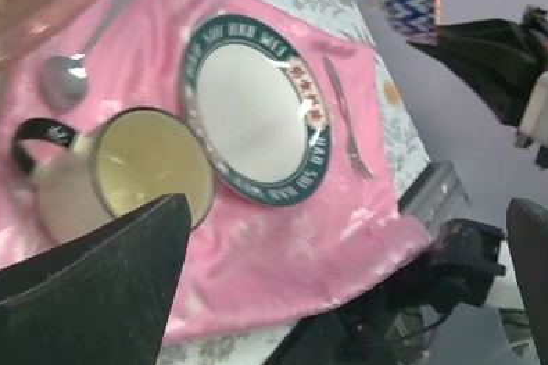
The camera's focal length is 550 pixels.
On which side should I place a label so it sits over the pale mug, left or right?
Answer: left
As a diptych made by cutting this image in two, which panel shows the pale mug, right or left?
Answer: left
